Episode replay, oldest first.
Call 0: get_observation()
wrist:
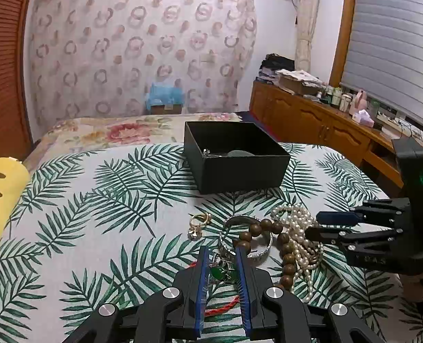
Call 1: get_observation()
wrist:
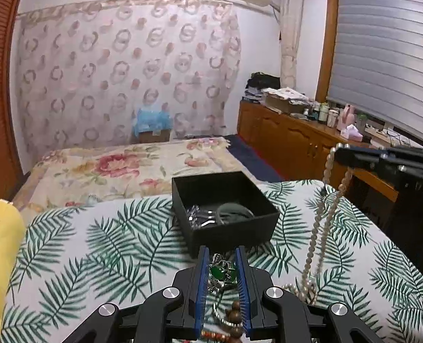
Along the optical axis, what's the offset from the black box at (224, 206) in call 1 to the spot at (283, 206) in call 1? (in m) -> The spot at (283, 206) in call 1 sits 0.05 meters further back.
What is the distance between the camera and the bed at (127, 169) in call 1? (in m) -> That's 1.08 meters.
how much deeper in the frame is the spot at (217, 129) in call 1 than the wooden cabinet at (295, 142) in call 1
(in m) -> I'd say 0.69 meters.
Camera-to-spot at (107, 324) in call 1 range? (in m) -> It's 0.05 meters away.
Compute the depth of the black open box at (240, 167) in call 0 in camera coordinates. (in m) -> Around 0.27 meters.
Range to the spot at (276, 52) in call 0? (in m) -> Close to 2.10 meters.
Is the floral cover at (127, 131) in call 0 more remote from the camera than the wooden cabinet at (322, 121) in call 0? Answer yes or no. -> No.
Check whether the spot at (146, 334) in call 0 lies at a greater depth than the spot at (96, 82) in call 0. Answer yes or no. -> No.
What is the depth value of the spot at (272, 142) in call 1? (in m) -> Roughly 1.91 meters from the viewpoint.
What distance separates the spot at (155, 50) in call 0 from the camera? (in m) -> Around 1.76 meters.
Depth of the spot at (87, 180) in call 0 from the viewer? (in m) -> Roughly 0.28 meters.
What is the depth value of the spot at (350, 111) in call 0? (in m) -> 1.40 meters, roughly.
